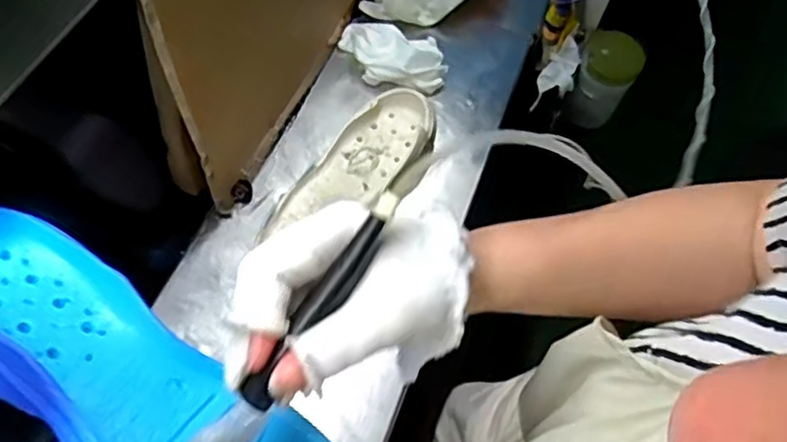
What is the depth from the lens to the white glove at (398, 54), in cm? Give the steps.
Opposite edges: (338, 49), (446, 66)
Physical size across the view ≈ 12.7 cm
Size in pixels = √((446 - 338)² + (66 - 49)²) = 109 px
Focal length ≈ 680 px
Distance from the camera = focal length · physical size / size in pixels = 680 · 12.7 / 109 = 79.2 cm
